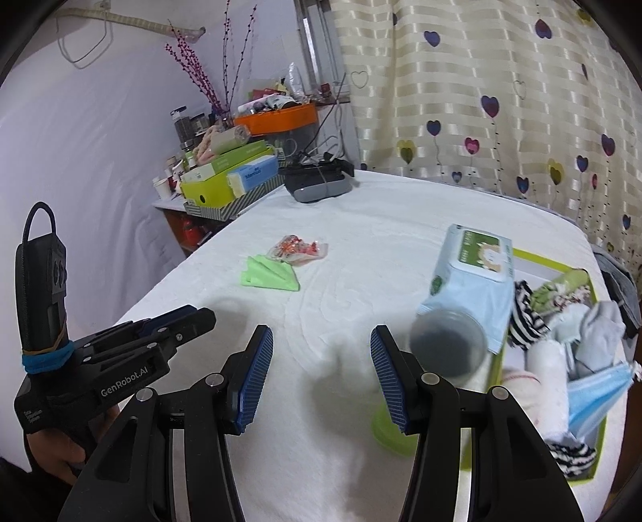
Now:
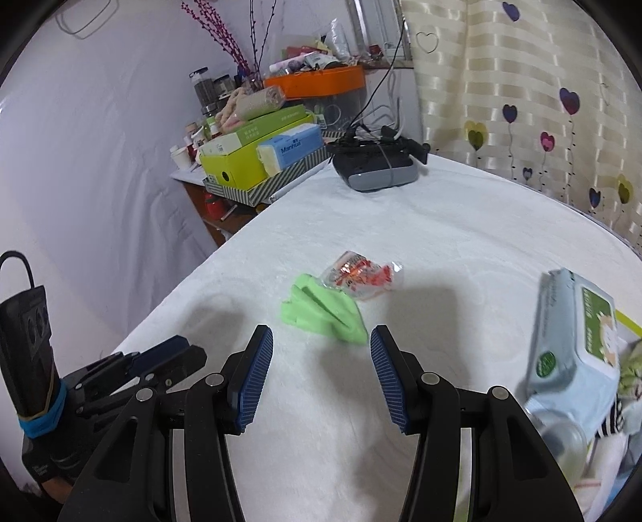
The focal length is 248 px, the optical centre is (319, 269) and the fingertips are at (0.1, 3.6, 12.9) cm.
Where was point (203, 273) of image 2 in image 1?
[185, 265]
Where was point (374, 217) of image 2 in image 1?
[312, 217]
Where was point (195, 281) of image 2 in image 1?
[178, 271]
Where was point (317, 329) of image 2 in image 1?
[265, 285]
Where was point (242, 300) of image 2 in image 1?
[214, 277]
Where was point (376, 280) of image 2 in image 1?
[306, 251]
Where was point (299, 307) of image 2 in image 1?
[252, 272]
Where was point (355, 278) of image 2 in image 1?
[290, 250]
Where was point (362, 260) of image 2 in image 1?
[294, 238]
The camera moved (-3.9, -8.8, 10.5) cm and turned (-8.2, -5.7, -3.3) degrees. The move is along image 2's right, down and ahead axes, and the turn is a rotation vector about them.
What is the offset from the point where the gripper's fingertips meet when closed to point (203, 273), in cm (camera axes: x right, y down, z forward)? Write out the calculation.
Match in image 1: (185, 265)
Lens distortion: large, but it has little effect on this depth
Corrected for the turn = (185, 265) rotated by (8.2, 5.7, 3.3) degrees = (215, 223)
Parallax in y = 223 − 273 = -50 px
Pixels from centre = 223 − 269 = -46 px
Depth = (focal length × move down − pixels from centre × move ahead) ÷ parallax = (248 × (-8.8) − (-46) × 10.5) ÷ (-50) = (-2182.4 − (-483)) ÷ (-50) = -1699.4 ÷ (-50) = 34.0 cm
Right of the camera ≈ -17.3 cm
Down from the camera ≈ 0.6 cm
From the fingertips = (right, down, depth) − fingertips = (-17.3, 0.6, 34.0) − (0.1, 3.6, 12.9) = (-17.4, -3.0, 21.1) cm
Between the fingers? no
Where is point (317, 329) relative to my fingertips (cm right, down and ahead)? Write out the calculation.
Match in image 1: (265, 285)
Lens distortion: small
Corrected for the turn = (265, 285) rotated by (8.2, 5.7, 3.3) degrees = (291, 247)
Parallax in y = 247 − 329 = -82 px
Pixels from centre = 247 − 269 = -22 px
Depth = (focal length × move down − pixels from centre × move ahead) ÷ parallax = (248 × (-8.8) − (-22) × 10.5) ÷ (-82) = (-2182.4 − (-231)) ÷ (-82) = -1951.4 ÷ (-82) = 23.8 cm
Right of the camera = (x − centre x) × depth ÷ focal length = (317 − 319) × 23.8 ÷ 248 = -0.2 cm
Down from the camera = (y − centre y) × depth ÷ focal length = (329 − 269) × 23.8 ÷ 248 = 5.8 cm
From the fingertips = (right, down, depth) − fingertips = (-0.2, 5.8, 23.8) − (0.1, 3.6, 12.9) = (-0.3, 2.2, 10.9) cm
Between the fingers? no
